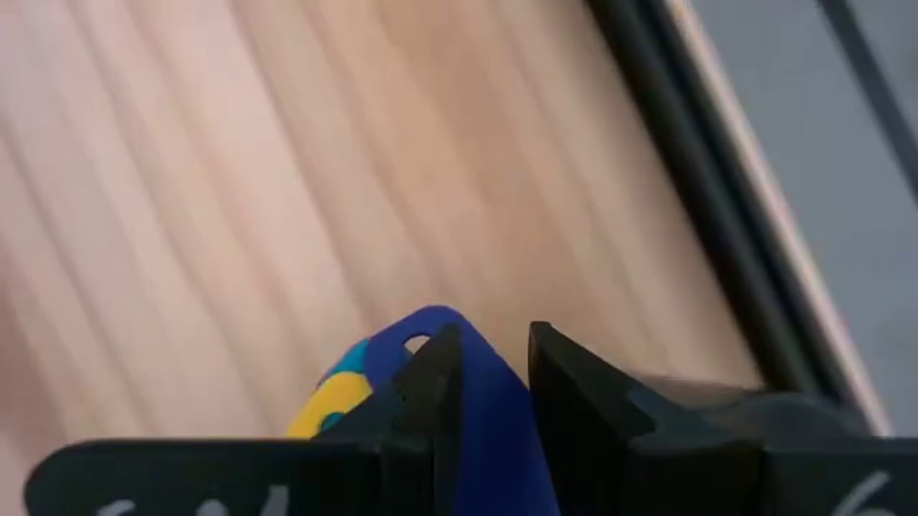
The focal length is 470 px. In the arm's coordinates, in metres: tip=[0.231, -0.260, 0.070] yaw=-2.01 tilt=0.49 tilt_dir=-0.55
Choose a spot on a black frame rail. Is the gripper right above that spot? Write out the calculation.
Black frame rail: at (717, 188)
Where the gripper would land: (470, 331)
Gap right in the image ≈ 0.095 m
Gap up in the image ≈ 0.056 m
Image right, in the arm's axes = (cos(yaw), sin(yaw)) = (cos(-2.01), sin(-2.01)) = (-0.425, -0.905)
Image up, in the arm's axes = (-sin(yaw), cos(yaw)) = (0.905, -0.425)
Move = gap right * image right + gap up * image up = 0.095 * (-0.425, -0.905) + 0.056 * (0.905, -0.425) = (0.010, -0.110) m
Goal = tip + move = (0.231, -0.260) + (0.010, -0.110) = (0.241, -0.370) m
Length of the move = sqrt(0.010^2 + (-0.110)^2) = 0.110 m
Lined up (within 0.02 m)? 0.110 >= 0.02, so no
